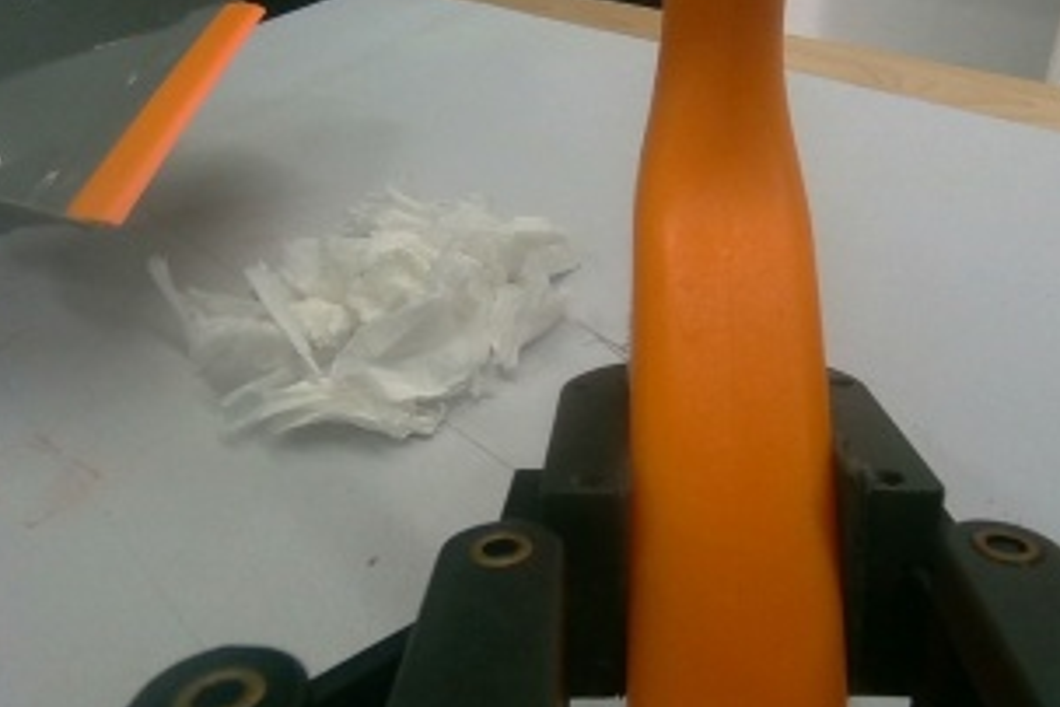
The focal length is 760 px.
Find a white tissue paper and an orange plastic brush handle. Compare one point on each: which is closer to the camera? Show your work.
White tissue paper: pixel (407, 306), depth ≈ 25.8 cm
Orange plastic brush handle: pixel (736, 579), depth ≈ 7.7 cm
Comparison: 7.7 < 25.8
Answer: orange plastic brush handle
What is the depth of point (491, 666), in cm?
5.6
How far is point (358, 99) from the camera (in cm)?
45.9
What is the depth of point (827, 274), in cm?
29.5
